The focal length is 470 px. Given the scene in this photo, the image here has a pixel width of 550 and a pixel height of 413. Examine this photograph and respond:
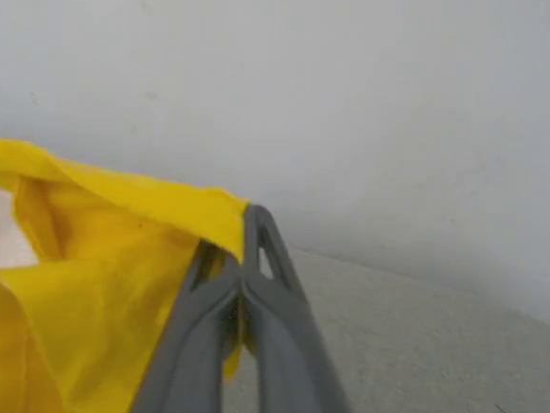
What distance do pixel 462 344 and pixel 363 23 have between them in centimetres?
25.8

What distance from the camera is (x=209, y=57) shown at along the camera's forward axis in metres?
0.381

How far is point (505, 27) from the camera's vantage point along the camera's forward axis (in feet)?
1.067

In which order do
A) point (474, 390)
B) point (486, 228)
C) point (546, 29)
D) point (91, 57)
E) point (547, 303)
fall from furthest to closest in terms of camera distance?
point (547, 303) → point (486, 228) → point (91, 57) → point (474, 390) → point (546, 29)

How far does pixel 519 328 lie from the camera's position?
1.362ft

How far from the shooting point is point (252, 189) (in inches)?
19.65

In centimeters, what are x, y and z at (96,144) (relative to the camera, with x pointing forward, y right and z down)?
(48.7, -19.4, -6.6)

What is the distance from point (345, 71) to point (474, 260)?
274 millimetres

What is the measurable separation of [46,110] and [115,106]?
8.2 cm

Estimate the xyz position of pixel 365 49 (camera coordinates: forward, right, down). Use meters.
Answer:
(0.355, 0.069, -0.120)

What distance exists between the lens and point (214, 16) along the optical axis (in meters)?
0.351

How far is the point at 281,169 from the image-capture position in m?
0.469

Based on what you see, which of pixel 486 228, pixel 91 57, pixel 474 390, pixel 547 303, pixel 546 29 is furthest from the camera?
pixel 547 303

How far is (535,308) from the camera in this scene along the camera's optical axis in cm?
56.9

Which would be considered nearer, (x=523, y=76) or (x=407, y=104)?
(x=523, y=76)

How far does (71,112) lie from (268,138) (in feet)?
0.668

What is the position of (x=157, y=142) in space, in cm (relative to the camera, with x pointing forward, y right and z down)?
(47.0, -12.2, -6.5)

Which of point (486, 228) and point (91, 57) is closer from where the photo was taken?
point (91, 57)

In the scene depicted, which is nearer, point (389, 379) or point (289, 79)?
point (389, 379)

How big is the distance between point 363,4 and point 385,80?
6.8cm

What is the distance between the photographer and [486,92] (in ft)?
1.203

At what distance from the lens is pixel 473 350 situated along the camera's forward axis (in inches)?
15.15

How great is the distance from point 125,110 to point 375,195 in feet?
0.857
